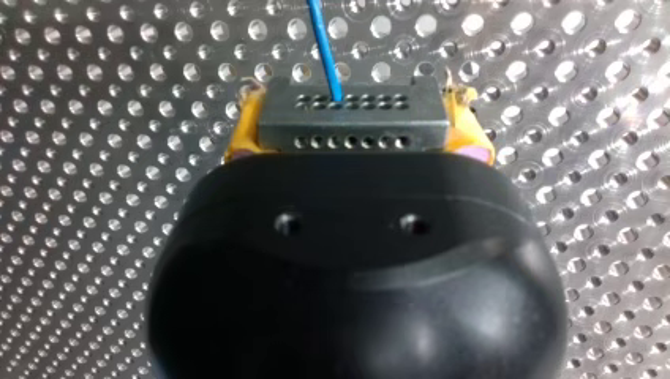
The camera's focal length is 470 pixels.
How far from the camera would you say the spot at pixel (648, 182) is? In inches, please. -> Around 8.6 inches.
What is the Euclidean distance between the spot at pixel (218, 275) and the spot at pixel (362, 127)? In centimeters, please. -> Around 5.8 centimeters.
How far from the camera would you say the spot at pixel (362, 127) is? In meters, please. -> Around 0.116 meters.
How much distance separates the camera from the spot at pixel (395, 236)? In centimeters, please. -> Around 7.3 centimeters.
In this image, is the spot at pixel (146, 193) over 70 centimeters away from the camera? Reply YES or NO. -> NO.
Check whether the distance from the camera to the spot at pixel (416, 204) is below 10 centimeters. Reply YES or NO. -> YES.
